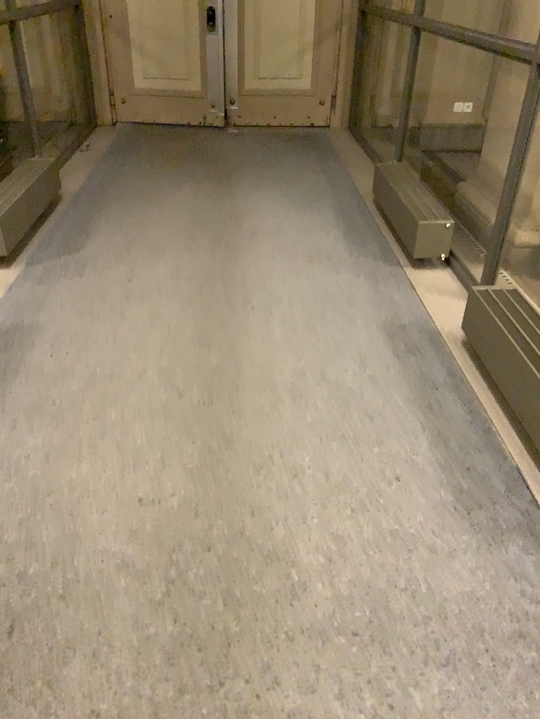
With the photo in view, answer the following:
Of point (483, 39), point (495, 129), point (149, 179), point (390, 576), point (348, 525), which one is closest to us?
point (390, 576)

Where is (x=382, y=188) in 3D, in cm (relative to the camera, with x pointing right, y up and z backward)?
(77, 111, -405)

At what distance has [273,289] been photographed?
3.13 metres

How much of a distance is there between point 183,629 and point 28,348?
1.56 meters

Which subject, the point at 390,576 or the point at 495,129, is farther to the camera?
the point at 495,129

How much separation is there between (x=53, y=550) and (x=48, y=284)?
5.87 ft

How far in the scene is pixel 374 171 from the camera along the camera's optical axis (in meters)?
4.72

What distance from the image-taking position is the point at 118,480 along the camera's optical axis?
1938mm

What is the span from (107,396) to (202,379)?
380mm

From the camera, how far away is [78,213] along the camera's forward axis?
3.99 meters

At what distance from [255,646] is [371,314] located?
70.5 inches

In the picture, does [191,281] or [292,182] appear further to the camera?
[292,182]

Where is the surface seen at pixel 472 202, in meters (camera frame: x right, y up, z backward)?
(1.29, 0.95, -3.78)

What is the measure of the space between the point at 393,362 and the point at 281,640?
1.37 metres

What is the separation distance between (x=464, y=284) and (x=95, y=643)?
2.54 meters

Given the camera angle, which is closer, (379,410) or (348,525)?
(348,525)

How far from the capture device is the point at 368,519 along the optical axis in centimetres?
182

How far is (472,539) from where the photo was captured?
1.76 m

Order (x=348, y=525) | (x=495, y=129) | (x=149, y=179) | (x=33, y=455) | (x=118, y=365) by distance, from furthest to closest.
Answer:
1. (x=149, y=179)
2. (x=495, y=129)
3. (x=118, y=365)
4. (x=33, y=455)
5. (x=348, y=525)

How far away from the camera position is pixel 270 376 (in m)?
2.45

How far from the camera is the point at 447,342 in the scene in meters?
2.71

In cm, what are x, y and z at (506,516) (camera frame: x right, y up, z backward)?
(73, -51, -184)

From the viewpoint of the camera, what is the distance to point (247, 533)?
1.77m
